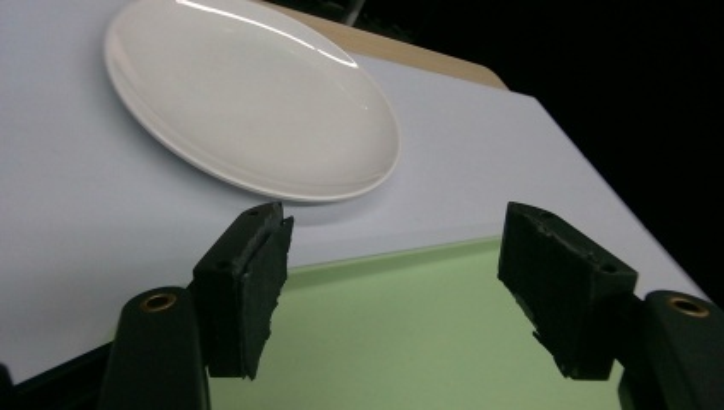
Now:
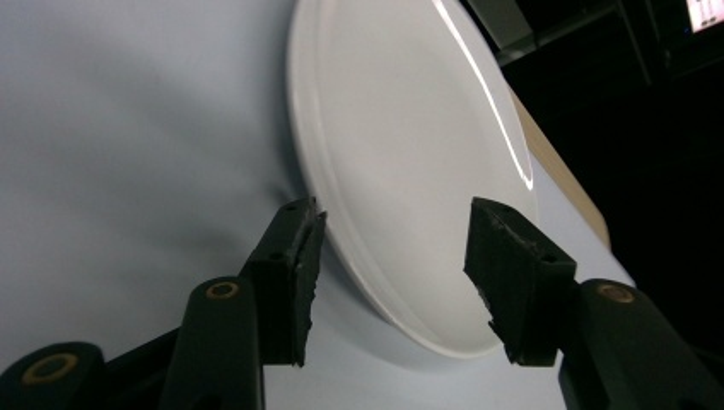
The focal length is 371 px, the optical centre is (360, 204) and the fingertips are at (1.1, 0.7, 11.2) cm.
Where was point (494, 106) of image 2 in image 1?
[302, 42]
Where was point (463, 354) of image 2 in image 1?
[382, 178]
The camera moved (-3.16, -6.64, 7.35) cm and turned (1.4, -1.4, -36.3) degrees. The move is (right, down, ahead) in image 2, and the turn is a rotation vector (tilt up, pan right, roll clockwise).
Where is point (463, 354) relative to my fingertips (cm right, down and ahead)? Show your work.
In image 1: (382, 178)
Lens distortion: small
Corrected for the turn = (382, 178) rotated by (-1.4, 1.4, 36.3) degrees = (399, 207)
Disparity in y = 207 - 354 = -147 px
Pixels from centre = 207 - 204 = 3 px
Depth = (focal length * move down - pixels from centre * move ahead) / disparity = (371 * (-6.64) - 3 * 7.35) / (-147) = (-2463.44 - 22.05) / (-147) = -2485.49 / (-147) = 16.9 cm
Right of the camera = (x - centre x) * depth / focal length = (463 - 360) * 16.9 / 371 = 4.7 cm
Down from the camera = (y - centre y) * depth / focal length = (354 - 204) * 16.9 / 371 = 6.8 cm
Offset = (right, down, depth) - fingertips = (4.7, 6.8, 16.9) - (1.1, 0.7, 11.2) = (3.6, 6.1, 5.7) cm
Between the fingers? no
